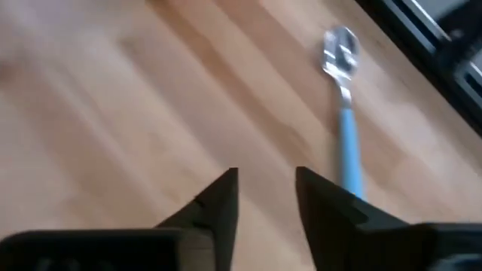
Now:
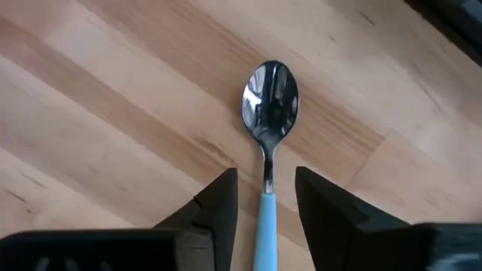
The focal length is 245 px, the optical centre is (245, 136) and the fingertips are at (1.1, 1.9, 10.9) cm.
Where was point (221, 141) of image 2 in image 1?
[301, 124]
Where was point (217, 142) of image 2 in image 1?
[298, 127]
